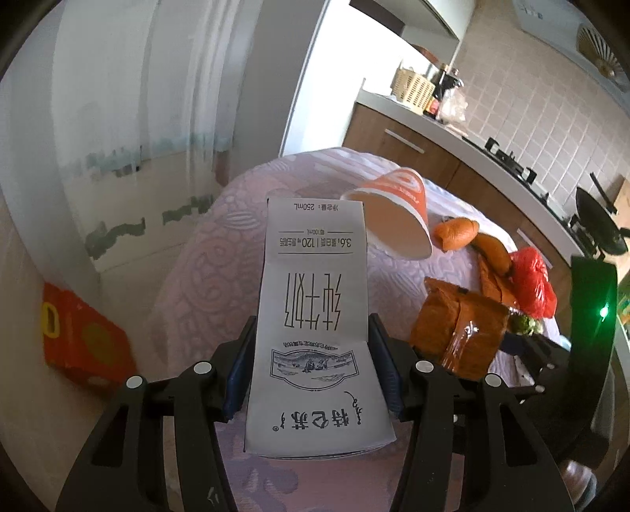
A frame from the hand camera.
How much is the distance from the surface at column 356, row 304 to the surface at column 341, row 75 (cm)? About 72.9cm apart.
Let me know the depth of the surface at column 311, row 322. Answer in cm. It's about 10.8cm away.
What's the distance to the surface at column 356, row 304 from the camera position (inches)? Its depth is about 4.4in.
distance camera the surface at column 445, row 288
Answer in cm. It's 17.4cm away.
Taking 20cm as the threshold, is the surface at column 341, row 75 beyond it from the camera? yep
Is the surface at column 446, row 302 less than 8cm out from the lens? nope
